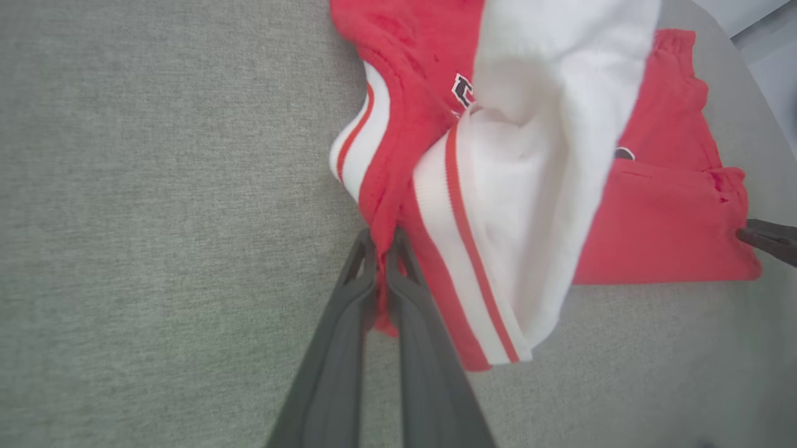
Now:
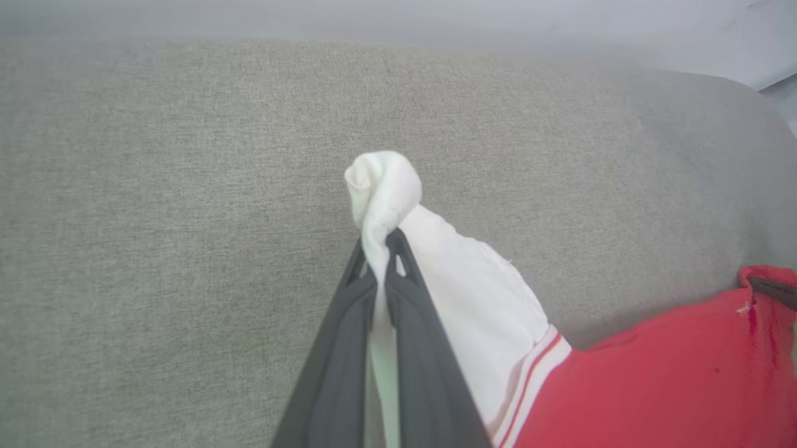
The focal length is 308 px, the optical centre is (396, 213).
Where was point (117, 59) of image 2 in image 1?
out of view
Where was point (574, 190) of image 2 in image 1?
out of view
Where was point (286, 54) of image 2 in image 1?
out of view
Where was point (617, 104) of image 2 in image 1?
out of view
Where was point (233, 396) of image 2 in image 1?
[143, 58]
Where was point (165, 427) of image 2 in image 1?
[76, 72]
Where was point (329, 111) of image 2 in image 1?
out of view
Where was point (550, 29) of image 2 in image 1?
out of view
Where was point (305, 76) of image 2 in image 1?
out of view
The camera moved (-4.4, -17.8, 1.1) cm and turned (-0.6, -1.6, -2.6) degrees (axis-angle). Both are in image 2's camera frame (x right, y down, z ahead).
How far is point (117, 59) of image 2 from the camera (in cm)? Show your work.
Same point in image 1: out of view, so can't triangulate
Depth by eye ≈ 18.8 cm
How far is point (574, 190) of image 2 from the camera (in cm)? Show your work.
Same point in image 1: out of view, so can't triangulate
Depth by eye ≈ 24.2 cm
